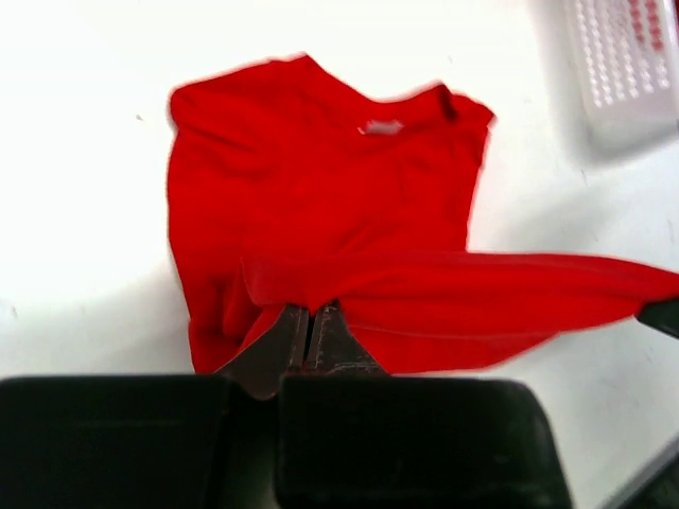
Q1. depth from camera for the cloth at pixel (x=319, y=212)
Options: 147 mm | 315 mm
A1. 315 mm

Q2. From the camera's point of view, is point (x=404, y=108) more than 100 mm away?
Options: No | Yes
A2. Yes

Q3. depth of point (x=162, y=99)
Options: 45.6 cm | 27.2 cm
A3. 27.2 cm

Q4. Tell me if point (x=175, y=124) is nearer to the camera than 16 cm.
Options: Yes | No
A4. No

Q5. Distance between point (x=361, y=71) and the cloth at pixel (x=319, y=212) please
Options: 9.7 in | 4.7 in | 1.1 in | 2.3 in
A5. 4.7 in

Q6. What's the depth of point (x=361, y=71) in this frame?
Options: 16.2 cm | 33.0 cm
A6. 33.0 cm

